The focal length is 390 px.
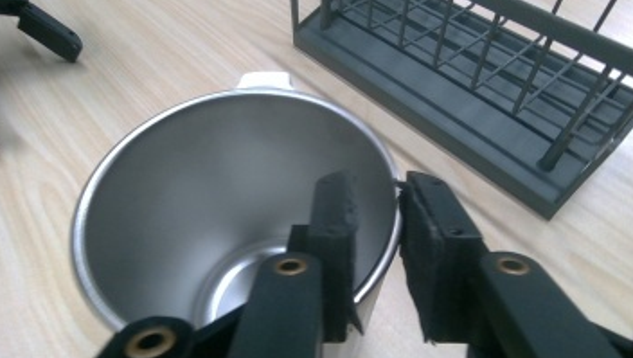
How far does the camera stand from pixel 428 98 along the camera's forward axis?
0.26m

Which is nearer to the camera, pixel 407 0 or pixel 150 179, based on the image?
pixel 150 179

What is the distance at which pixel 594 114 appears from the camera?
213 millimetres

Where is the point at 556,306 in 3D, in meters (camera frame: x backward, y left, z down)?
(-0.056, -0.036, 0.019)

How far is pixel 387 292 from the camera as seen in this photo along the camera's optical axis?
0.19m

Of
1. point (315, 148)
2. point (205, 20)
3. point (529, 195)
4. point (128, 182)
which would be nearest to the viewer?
point (128, 182)

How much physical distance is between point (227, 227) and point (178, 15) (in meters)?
0.25

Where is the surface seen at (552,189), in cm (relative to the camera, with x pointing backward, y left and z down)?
(-21.1, -13.3, 0.6)

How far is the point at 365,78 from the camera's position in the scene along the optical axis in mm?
274

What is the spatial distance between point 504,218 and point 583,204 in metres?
0.05

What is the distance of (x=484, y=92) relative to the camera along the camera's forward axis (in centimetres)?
24.5

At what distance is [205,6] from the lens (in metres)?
0.36

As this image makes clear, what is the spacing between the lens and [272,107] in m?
0.15

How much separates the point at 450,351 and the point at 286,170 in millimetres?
112

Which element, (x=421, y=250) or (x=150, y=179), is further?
(x=150, y=179)

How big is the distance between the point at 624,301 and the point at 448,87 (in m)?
0.16

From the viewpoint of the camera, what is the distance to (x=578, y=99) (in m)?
0.23

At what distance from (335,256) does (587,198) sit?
0.720 feet

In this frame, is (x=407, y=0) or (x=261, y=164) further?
(x=407, y=0)

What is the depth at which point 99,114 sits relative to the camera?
0.903ft

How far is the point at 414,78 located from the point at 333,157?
0.14 m

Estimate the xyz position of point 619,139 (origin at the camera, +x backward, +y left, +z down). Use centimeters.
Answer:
(-18.4, -15.1, -2.0)

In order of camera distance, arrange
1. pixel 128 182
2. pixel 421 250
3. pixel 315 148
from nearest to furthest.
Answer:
pixel 421 250
pixel 128 182
pixel 315 148
